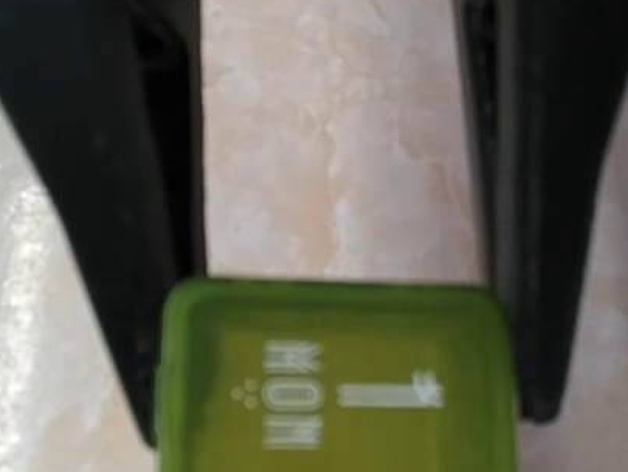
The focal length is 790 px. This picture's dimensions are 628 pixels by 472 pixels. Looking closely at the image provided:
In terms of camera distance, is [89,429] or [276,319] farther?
[89,429]

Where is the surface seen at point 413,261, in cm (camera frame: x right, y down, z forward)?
(3.1, 0.8, 24.3)

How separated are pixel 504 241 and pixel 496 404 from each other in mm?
19

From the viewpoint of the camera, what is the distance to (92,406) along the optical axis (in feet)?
0.73

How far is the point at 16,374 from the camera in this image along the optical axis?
8.93 inches

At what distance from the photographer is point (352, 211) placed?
0.25 meters

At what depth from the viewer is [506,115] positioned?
0.08 metres

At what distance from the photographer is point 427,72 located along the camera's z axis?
27.0 cm

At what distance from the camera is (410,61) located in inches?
10.70

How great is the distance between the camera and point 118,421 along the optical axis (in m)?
0.22

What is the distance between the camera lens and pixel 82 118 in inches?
3.18

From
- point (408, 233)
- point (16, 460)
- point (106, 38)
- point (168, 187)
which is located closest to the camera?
point (106, 38)

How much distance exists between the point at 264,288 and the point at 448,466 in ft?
0.09

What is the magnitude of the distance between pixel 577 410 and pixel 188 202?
15.7 centimetres

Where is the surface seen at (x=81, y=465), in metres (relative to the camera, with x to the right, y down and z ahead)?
(-0.067, 0.065, 0.217)

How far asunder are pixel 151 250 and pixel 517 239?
41 millimetres

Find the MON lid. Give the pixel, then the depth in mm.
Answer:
(337, 409), 84 mm

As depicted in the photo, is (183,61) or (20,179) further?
(20,179)
